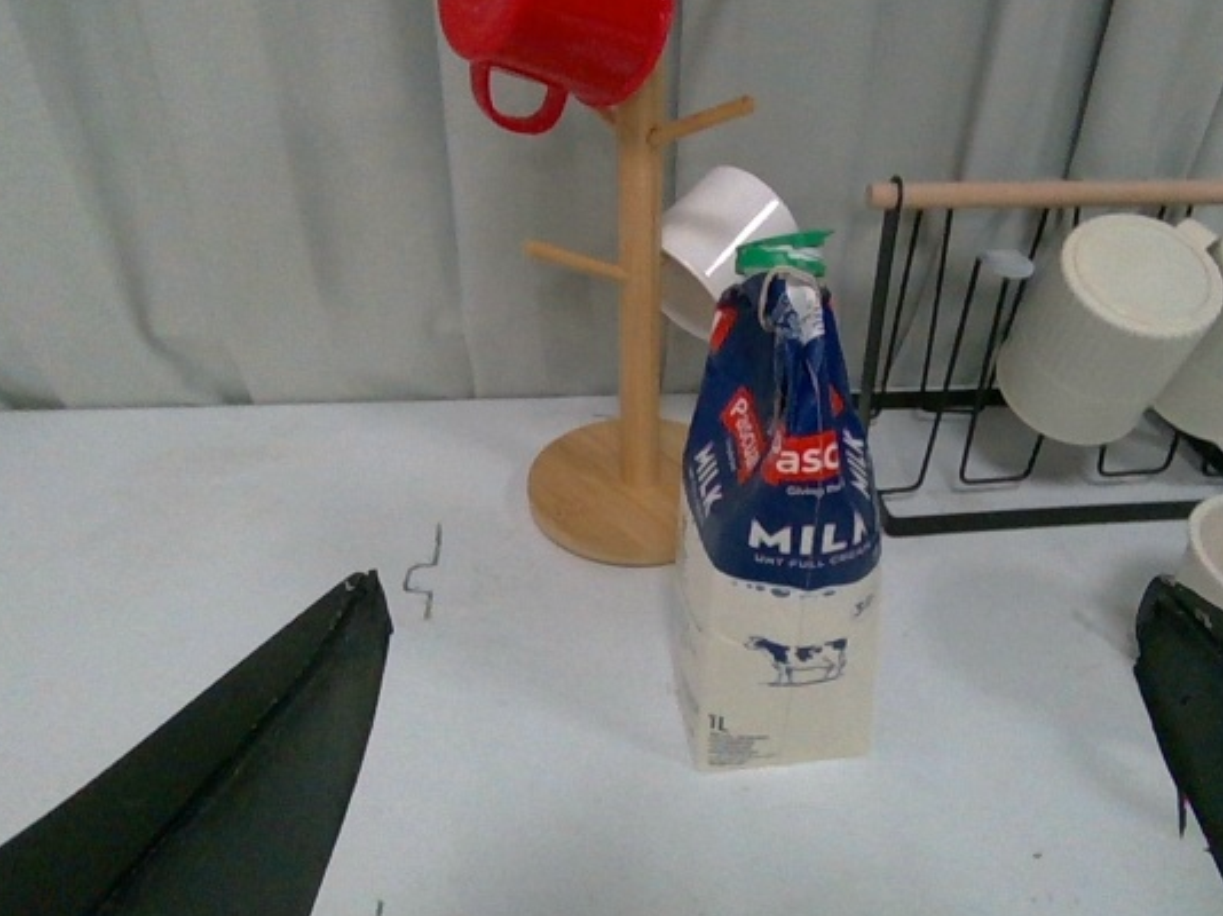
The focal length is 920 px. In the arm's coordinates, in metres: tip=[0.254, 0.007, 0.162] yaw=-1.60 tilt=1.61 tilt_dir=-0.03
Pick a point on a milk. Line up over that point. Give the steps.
Milk: pixel (777, 516)
Spot straight below the gripper: below the image
Error right in the image ≈ 0.034 m
Error up in the image ≈ 0.166 m
Image right, in the arm's axes = (cos(yaw), sin(yaw)) = (cos(-1.60), sin(-1.60)) = (-0.029, -1.000)
Image up, in the arm's axes = (-sin(yaw), cos(yaw)) = (1.000, -0.029)
Move = error right × image right + error up × image up = 0.034 × (-0.029, -1.000) + 0.166 × (1.000, -0.029) = (0.165, -0.039) m
Goal = tip + move = (0.254, 0.007) + (0.165, -0.039) = (0.419, -0.032) m
Distance to move = √(0.165² + (-0.039)²) = 0.170 m
Already lined up (within 0.02 m)? 0.170 ≥ 0.02, so no
